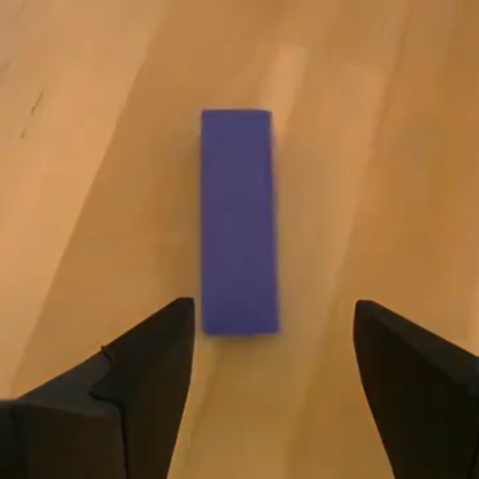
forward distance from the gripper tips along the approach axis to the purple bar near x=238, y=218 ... 35 millimeters.
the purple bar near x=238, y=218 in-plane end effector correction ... 10 millimeters left, 16 millimeters up.
